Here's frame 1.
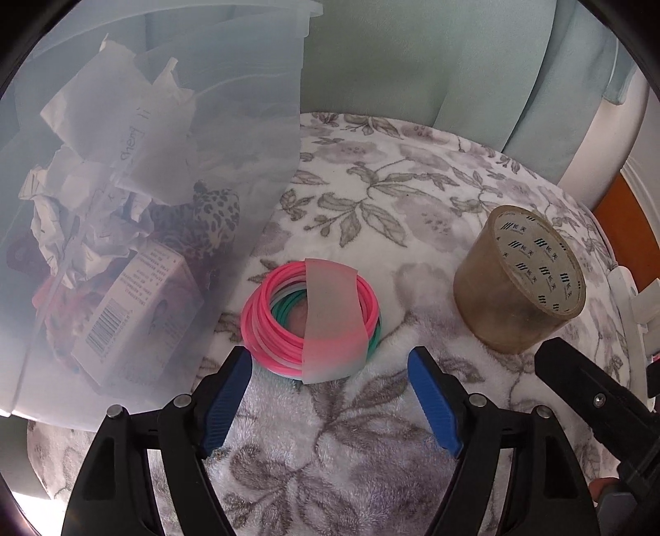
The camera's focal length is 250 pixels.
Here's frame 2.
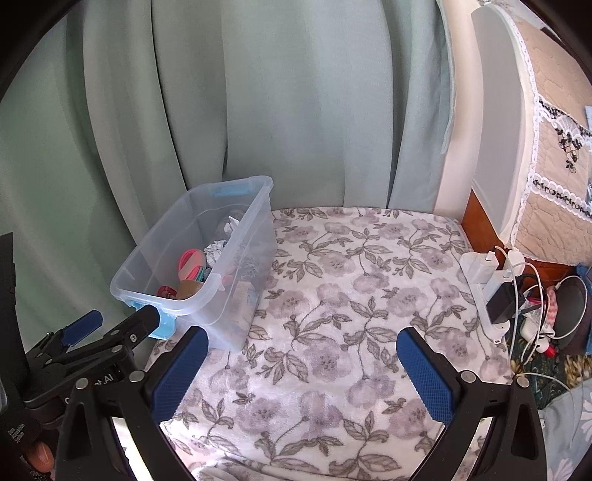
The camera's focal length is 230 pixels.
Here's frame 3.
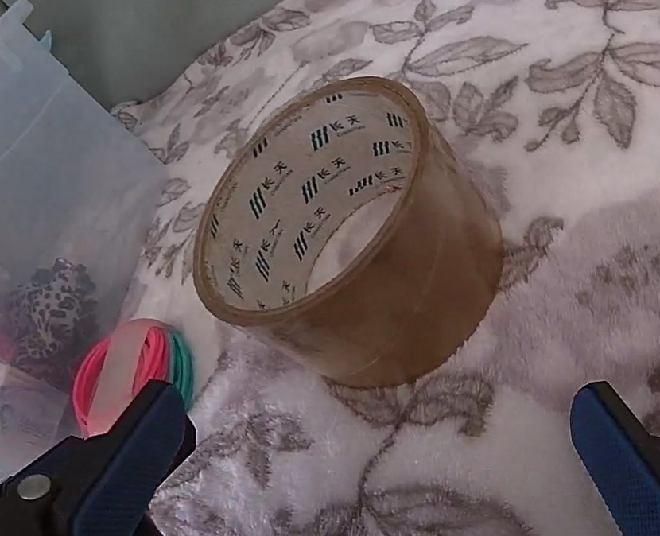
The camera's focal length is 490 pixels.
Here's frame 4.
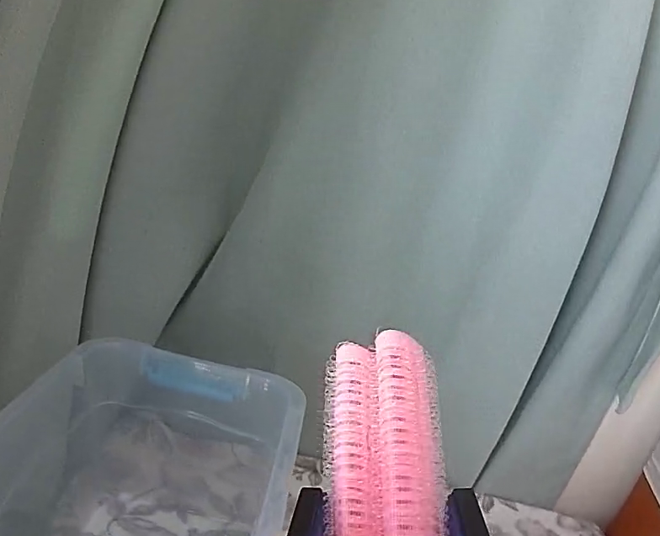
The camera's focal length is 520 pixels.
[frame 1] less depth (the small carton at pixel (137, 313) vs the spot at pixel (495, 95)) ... The small carton at pixel (137, 313).
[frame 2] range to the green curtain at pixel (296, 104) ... 0.364 m.
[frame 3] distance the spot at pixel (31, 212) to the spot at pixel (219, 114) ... 0.151 m.
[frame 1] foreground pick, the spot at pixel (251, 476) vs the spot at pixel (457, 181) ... The spot at pixel (251, 476).
